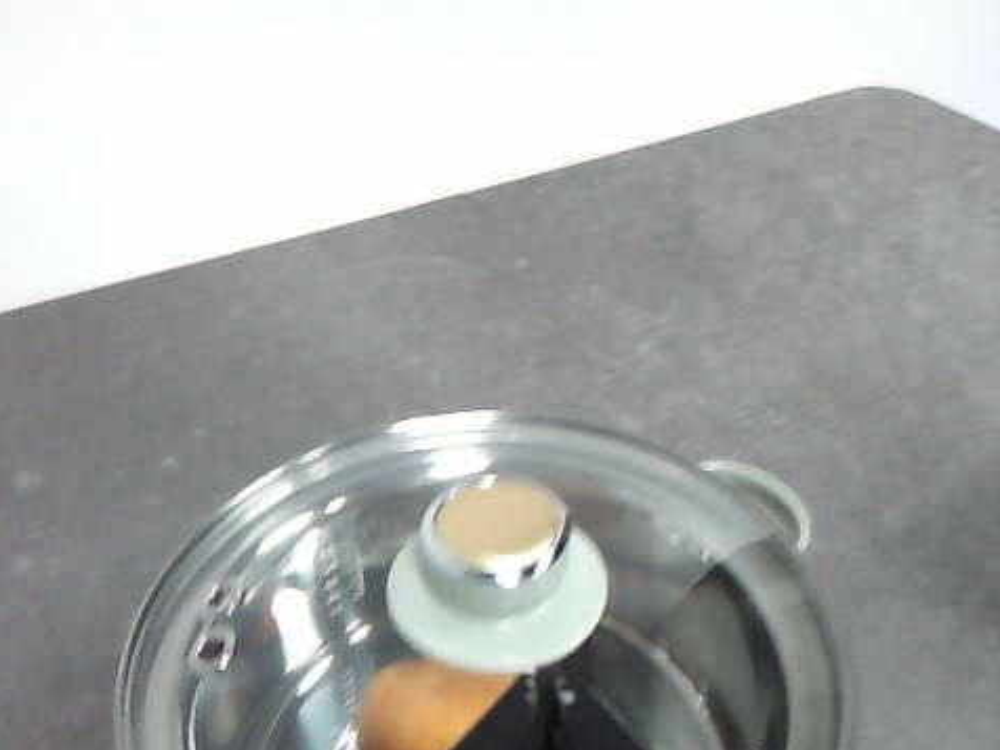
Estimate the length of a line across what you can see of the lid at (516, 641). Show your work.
Physical span ~ 24.1 cm
Opposite edges: (127, 650), (826, 635)
Span in pixels = sqrt((826 - 127)**2 + (650 - 635)**2) = 699 px
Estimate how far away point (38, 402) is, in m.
0.64
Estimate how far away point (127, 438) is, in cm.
61.0
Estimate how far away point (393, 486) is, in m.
0.39
